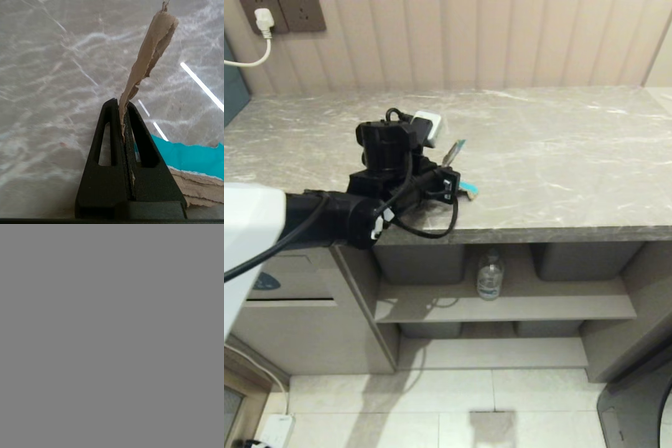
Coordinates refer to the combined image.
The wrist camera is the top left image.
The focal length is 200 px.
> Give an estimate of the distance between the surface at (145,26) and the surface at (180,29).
1.5 inches or so.
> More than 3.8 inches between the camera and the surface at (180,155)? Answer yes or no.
Yes
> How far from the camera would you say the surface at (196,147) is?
I'd say 5.7 inches.
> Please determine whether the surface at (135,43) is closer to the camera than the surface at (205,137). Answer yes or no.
No
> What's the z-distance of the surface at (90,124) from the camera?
It's roughly 6.2 inches from the lens.
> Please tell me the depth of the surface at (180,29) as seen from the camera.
Maybe 8.8 inches.
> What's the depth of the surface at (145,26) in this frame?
Roughly 8.8 inches from the viewpoint.
